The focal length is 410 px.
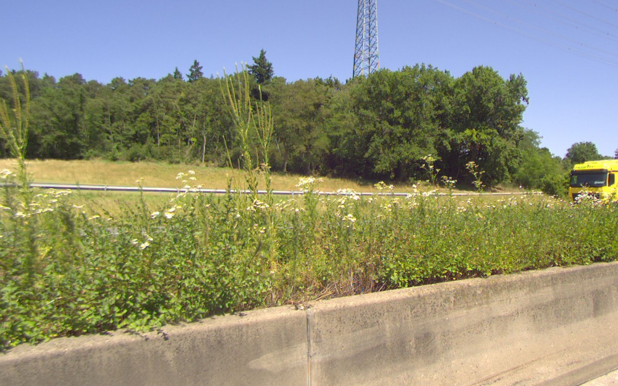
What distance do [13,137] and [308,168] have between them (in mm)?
73875

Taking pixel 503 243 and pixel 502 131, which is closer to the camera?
pixel 503 243

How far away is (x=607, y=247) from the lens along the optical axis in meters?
4.04

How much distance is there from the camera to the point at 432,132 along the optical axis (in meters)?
56.6

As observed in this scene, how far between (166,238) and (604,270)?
160 inches

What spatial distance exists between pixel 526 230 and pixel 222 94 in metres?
3.01

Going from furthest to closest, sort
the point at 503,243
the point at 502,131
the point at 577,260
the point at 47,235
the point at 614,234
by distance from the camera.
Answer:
the point at 502,131, the point at 614,234, the point at 577,260, the point at 503,243, the point at 47,235

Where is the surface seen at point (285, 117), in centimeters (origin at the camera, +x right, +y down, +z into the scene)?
(-391, -1215, 6861)

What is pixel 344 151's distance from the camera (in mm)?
72427

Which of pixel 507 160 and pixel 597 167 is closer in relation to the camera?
pixel 597 167

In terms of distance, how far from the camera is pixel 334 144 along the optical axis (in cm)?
7822

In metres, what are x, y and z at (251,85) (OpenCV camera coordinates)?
(-0.44, -0.79, 3.12)

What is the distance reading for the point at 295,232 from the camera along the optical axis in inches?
150

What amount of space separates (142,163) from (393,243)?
264 feet

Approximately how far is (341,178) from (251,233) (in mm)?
59833

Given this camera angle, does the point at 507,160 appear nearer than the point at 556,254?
No

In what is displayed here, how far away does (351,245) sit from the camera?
4138mm

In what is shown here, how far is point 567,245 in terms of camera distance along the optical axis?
12.4 ft

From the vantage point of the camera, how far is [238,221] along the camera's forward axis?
3.21 meters

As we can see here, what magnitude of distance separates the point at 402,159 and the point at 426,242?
63237 mm

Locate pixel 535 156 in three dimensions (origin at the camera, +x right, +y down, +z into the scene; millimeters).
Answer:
(36409, -5651, 63947)

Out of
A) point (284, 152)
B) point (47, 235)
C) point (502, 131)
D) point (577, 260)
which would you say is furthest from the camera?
point (284, 152)

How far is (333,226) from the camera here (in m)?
3.10
